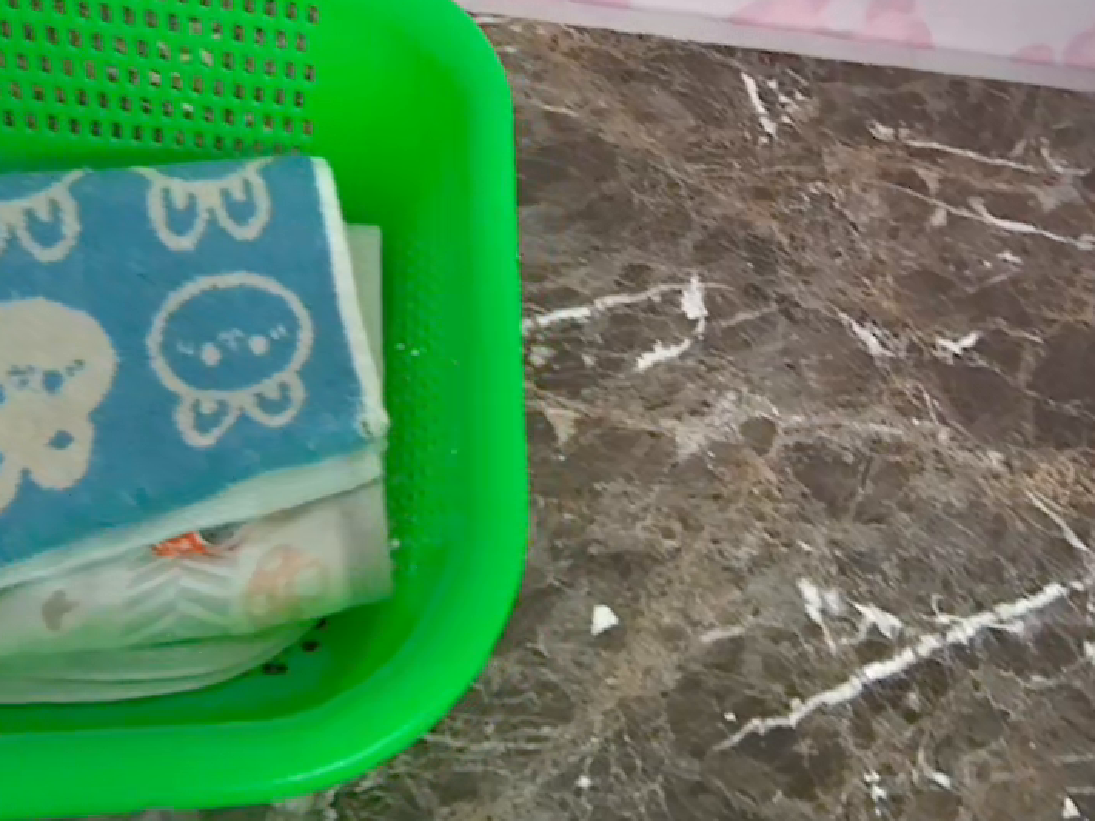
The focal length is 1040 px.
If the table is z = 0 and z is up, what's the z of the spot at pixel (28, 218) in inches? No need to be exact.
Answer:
2
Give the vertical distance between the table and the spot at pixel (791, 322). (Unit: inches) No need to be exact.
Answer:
0
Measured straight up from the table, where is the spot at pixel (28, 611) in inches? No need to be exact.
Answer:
1
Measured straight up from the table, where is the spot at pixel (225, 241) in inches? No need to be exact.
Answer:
2
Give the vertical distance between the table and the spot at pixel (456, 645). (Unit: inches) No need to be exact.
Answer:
4
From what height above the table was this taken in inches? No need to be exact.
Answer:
14
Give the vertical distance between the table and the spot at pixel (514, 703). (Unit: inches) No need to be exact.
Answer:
0
